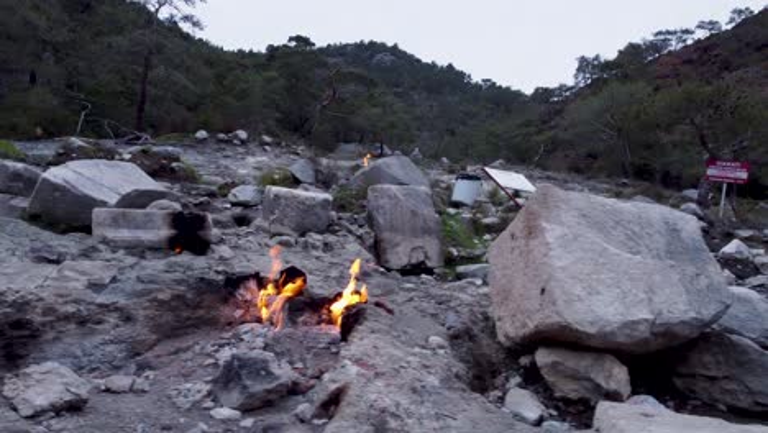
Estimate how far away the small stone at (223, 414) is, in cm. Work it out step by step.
Edges: (209, 412), (242, 414)
Real size ≈ 15.6 cm
Size in pixels = sqrt((242 - 209)^2 + (414 - 412)^2) = 33 px
Focal length ≈ 650 px
Distance from the camera = focal length * real size / size in pixels = 650 * 15.6 / 33 = 307.3 cm
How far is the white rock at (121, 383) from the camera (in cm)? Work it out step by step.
Edges: (102, 382), (134, 382)
Real size ≈ 15.8 cm
Size in pixels = 134 - 102 = 32 px
Distance from the camera = focal length * real size / size in pixels = 650 * 15.8 / 32 = 320.9 cm
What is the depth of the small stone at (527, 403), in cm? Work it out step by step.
Edges: (505, 393), (545, 415)
Real size ≈ 24.8 cm
Size in pixels = sqrt((545 - 505)^2 + (415 - 393)^2) = 46 px
Distance from the camera = focal length * real size / size in pixels = 650 * 24.8 / 46 = 350.4 cm
